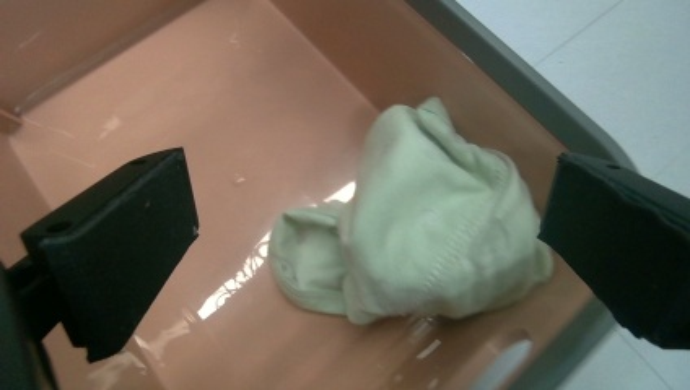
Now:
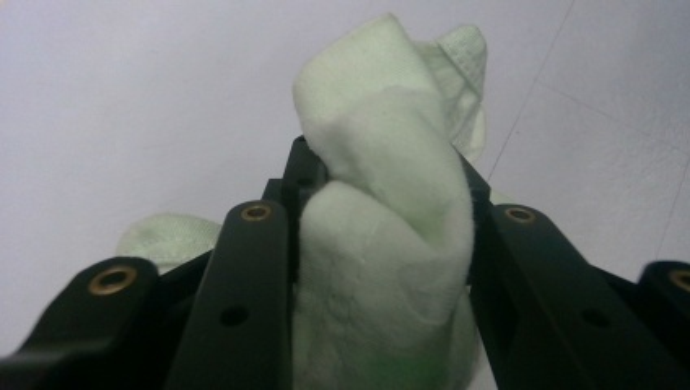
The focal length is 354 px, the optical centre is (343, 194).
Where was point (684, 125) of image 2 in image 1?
out of view
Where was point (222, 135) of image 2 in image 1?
out of view
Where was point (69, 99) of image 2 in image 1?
out of view
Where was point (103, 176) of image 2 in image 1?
out of view
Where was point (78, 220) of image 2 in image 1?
out of view
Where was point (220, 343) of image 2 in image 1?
on the gripper
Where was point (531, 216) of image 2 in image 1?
on the gripper
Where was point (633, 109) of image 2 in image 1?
out of view
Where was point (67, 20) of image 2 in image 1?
out of view
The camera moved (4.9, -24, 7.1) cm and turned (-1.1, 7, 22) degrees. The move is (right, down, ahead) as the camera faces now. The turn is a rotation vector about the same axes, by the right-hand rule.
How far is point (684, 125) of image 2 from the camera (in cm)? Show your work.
In image 1: out of view, so can't triangulate
Depth ≈ 19.8 cm
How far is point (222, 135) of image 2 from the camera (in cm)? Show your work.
In image 1: out of view, so can't triangulate
Depth ≈ 19.3 cm
